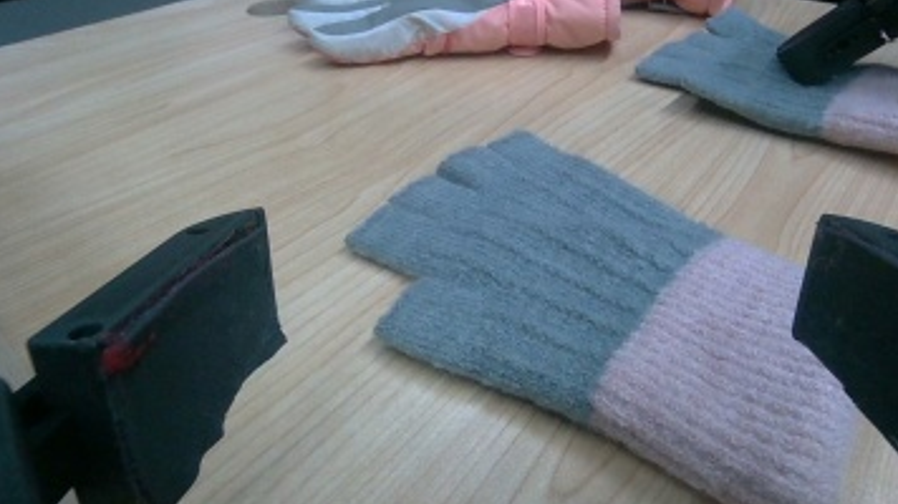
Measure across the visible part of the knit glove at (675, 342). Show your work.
Physical size ≈ 15.4 cm
Opposite edges: (387, 205), (851, 426)
Apparent size = √((851 − 387)² + (426 − 205)²) = 514 px
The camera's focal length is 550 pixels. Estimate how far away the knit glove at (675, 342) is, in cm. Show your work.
Distance = focal length × physical size ÷ apparent size = 550 × 15.4 ÷ 514 = 16.5 cm
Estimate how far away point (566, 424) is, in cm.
14.1
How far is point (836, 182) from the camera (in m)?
0.225
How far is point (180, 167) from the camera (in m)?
0.246
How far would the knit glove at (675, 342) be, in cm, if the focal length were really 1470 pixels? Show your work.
Distance = focal length × physical size ÷ apparent size = 1470 × 15.4 ÷ 514 = 44.0 cm
